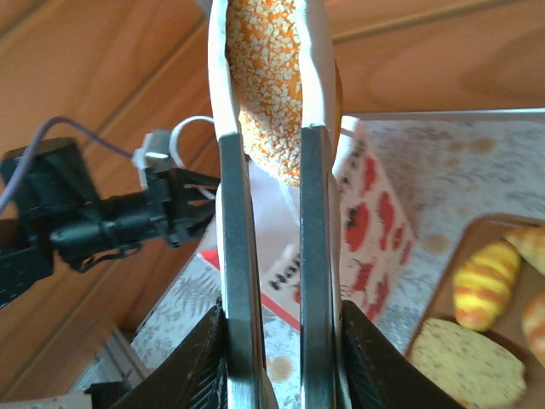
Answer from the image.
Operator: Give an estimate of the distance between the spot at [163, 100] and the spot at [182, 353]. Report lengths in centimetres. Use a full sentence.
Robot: The real-world distance between the spot at [163, 100] and the spot at [182, 353] is approximately 78.4 cm.
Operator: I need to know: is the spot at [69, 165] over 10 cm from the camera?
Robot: yes
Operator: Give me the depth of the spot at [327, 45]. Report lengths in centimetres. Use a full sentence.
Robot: The spot at [327, 45] has a depth from the camera of 11.1 cm.
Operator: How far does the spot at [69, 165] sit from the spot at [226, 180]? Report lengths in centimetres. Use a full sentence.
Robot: The estimated distance from the spot at [69, 165] to the spot at [226, 180] is 29.6 cm.
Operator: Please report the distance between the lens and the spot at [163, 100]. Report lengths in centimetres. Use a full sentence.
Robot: In camera coordinates, the spot at [163, 100] has a depth of 76.1 cm.
